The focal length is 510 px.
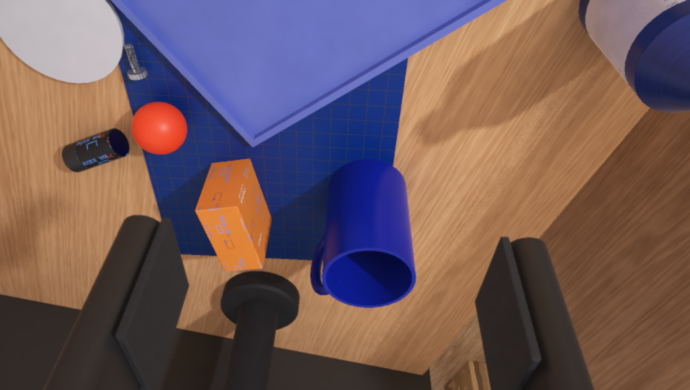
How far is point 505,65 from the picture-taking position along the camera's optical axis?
0.397 meters

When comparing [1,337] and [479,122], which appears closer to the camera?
[479,122]

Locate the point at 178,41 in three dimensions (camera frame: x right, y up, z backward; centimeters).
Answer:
(-12.6, 11.7, -38.4)

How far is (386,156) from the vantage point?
45.6 centimetres

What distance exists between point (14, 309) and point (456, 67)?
572 mm

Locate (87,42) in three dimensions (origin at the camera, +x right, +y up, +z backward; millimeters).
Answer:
(-196, 116, -385)

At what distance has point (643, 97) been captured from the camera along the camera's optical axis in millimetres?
298

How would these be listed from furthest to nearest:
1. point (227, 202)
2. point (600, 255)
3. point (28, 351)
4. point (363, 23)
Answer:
point (600, 255), point (28, 351), point (227, 202), point (363, 23)

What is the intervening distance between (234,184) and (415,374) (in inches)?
16.79

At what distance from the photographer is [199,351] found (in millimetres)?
635

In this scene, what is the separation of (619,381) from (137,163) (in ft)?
2.113

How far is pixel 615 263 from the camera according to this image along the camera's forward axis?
718 millimetres

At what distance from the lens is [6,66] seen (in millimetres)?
406

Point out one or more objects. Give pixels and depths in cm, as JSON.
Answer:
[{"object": "battery", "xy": [95, 150], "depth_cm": 43.0}, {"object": "box", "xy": [235, 215], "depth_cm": 41.9}, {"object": "bolt", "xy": [135, 69], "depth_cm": 39.3}, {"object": "bottle", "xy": [645, 46], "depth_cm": 28.2}, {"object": "coaster", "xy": [64, 36], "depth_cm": 38.2}, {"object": "ball", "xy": [159, 127], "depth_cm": 39.5}]

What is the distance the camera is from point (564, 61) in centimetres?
39.4

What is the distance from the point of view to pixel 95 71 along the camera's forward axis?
15.79 inches

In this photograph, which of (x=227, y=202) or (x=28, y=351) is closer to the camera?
(x=227, y=202)

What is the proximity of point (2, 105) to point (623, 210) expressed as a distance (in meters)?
0.761
